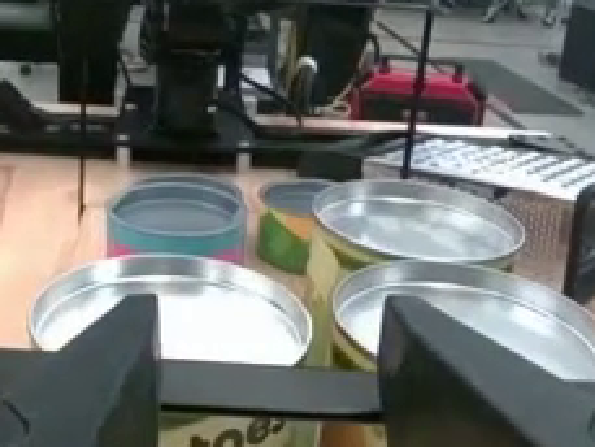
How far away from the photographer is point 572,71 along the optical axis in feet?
17.547

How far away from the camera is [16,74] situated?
43.69 inches

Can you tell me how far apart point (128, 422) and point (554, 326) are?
159 millimetres

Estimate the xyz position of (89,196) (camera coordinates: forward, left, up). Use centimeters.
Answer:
(68.1, 17.2, 2.3)

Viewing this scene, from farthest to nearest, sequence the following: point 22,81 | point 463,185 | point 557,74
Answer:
point 557,74 → point 22,81 → point 463,185

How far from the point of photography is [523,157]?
652 millimetres

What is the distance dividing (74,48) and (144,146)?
0.419 metres

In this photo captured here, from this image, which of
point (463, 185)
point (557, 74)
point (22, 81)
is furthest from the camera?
point (557, 74)

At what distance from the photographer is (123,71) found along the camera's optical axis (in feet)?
3.604

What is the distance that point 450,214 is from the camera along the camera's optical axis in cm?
28.5

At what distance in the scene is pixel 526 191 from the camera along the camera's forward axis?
1.870 ft

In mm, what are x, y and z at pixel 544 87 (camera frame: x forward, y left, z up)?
(5207, -1446, 818)

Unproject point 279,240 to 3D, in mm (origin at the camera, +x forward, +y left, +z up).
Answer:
(467, 11, -9)

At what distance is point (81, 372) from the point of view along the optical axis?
80mm

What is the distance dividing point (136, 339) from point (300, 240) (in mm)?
374

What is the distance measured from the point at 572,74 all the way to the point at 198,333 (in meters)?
5.509

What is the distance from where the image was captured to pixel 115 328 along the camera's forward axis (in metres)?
0.092

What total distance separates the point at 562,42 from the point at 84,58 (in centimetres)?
475.5

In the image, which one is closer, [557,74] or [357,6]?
[357,6]

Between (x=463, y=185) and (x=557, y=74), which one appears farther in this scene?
(x=557, y=74)

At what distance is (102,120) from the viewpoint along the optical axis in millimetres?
839

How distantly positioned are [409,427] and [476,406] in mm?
18

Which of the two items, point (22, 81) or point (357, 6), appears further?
point (22, 81)
